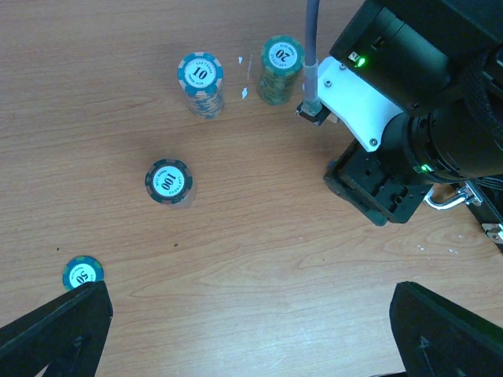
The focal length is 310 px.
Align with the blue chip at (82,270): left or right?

left

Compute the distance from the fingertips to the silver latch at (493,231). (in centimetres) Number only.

34.6

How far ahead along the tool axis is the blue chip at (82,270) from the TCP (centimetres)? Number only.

17.1

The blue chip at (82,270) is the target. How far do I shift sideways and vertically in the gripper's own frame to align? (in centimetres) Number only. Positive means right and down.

[-16.8, 13.1]

